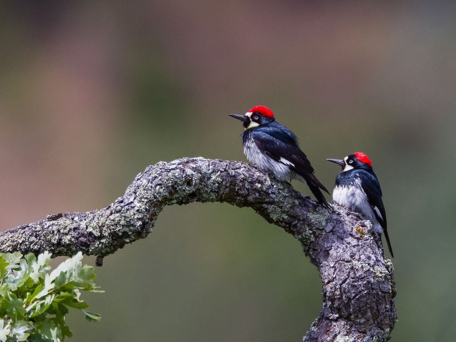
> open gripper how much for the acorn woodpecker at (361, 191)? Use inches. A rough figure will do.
about 3 inches
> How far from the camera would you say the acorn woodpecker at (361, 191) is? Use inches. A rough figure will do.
about 41 inches
